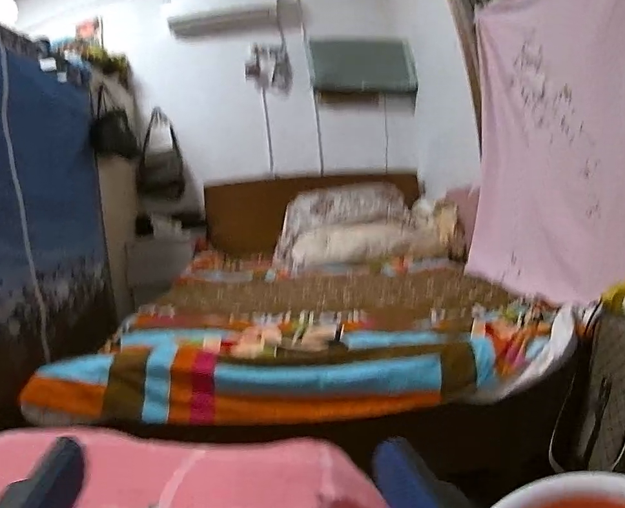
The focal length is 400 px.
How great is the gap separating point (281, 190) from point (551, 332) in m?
2.026

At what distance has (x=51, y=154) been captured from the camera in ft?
4.399

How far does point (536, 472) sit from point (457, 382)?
32.2 centimetres

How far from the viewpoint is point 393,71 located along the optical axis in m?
2.523

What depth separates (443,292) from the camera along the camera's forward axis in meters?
1.339

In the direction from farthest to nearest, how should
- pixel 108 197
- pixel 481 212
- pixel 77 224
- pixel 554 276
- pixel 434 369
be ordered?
1. pixel 108 197
2. pixel 481 212
3. pixel 77 224
4. pixel 554 276
5. pixel 434 369

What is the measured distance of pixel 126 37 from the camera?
244.4 cm

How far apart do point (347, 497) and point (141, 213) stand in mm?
2539

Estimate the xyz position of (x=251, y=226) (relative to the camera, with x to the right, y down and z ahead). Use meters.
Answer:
(-0.385, -0.180, 2.531)

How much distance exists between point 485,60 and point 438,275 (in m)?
1.033

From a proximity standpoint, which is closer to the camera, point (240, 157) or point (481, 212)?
point (481, 212)

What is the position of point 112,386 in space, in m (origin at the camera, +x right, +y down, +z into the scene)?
(-0.342, 0.223, 0.592)

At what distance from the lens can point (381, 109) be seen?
262.6cm

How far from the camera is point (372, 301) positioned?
1279mm

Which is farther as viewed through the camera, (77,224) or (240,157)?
(240,157)

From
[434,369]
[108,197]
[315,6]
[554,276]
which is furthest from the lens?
[315,6]

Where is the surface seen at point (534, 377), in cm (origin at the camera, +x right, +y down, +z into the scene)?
(42.4, 19.9, 63.0)

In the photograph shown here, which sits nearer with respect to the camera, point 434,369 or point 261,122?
point 434,369

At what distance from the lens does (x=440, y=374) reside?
2.112ft

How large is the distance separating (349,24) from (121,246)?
2.203 m

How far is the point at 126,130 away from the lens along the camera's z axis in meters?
1.876

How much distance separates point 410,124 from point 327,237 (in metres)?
1.195

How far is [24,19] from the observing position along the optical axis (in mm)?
2363
